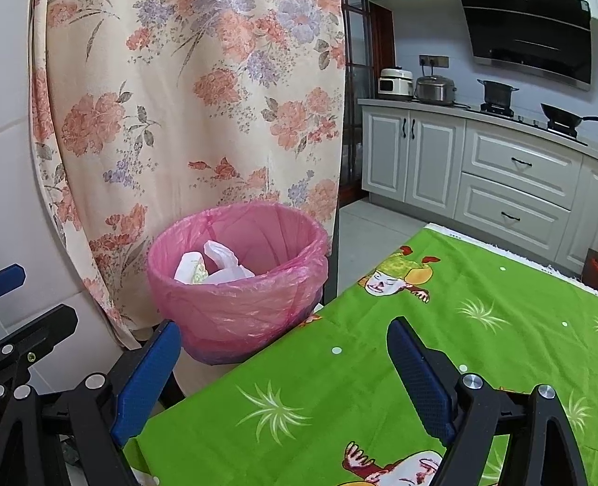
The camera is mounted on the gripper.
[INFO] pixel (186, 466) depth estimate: 182 mm
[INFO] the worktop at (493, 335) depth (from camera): 282 mm
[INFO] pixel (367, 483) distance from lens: 168 mm
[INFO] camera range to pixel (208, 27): 372 mm
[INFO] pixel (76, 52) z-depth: 253 mm
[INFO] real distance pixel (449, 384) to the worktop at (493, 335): 295 mm
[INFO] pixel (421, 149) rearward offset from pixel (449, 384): 1566 mm
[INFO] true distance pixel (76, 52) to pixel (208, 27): 226 mm
